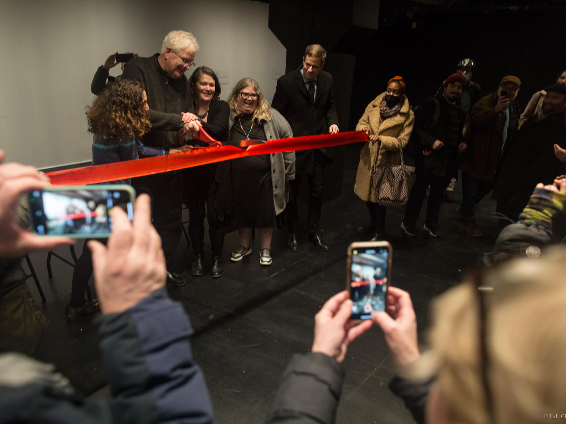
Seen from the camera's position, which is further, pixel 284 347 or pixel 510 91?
pixel 510 91

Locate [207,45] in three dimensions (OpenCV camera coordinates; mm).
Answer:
(-1324, -2920, 7354)

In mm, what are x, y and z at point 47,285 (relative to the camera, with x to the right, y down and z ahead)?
(-1824, 568, 3254)

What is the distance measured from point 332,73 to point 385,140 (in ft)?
5.53

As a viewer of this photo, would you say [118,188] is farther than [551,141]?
No

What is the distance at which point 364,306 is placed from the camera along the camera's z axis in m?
1.25

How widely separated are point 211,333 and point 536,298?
2524mm

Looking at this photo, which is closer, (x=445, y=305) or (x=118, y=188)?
(x=445, y=305)

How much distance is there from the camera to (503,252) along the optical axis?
153 centimetres

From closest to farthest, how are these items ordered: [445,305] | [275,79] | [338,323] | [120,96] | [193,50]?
[445,305], [338,323], [120,96], [193,50], [275,79]

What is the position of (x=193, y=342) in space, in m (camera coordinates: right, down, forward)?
(-0.59, 0.86, 2.77)

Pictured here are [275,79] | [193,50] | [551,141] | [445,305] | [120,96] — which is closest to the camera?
[445,305]

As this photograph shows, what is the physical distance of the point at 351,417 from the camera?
221cm

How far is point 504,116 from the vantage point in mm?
4498

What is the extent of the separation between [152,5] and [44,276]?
465 centimetres

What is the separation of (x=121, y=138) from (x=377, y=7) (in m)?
3.98

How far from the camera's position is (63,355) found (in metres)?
2.55

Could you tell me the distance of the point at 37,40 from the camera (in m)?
5.19

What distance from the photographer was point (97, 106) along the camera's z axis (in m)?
2.52

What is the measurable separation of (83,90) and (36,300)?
378 centimetres

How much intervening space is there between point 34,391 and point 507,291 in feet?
2.20

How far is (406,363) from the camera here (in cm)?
101

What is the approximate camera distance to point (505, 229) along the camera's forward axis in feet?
4.92
